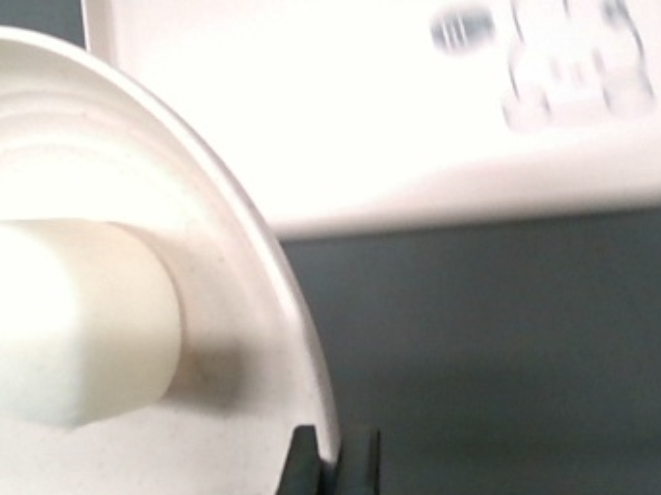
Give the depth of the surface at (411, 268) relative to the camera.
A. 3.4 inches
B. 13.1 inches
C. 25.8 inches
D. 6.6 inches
B. 13.1 inches
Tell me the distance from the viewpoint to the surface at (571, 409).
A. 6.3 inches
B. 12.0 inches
B. 12.0 inches
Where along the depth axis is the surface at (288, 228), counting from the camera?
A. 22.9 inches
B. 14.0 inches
B. 14.0 inches
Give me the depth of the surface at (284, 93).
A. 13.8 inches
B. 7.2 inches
A. 13.8 inches
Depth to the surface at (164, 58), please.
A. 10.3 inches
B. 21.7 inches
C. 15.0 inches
C. 15.0 inches
